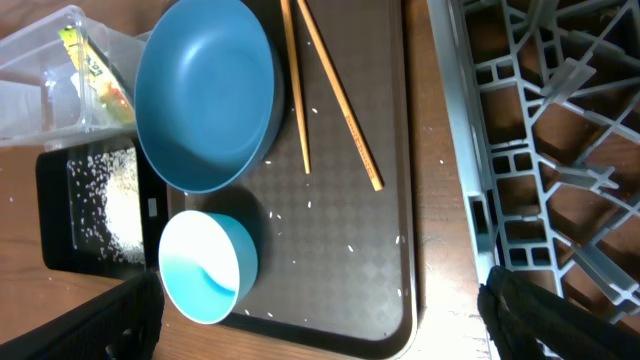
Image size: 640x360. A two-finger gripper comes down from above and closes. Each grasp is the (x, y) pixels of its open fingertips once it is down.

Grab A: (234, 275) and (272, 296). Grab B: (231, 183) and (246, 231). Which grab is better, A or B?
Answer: A

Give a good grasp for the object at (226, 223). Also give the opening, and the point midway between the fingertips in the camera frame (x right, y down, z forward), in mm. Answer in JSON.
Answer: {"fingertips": [[220, 281], [226, 331]], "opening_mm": 56, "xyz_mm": [-104, 143, 361]}

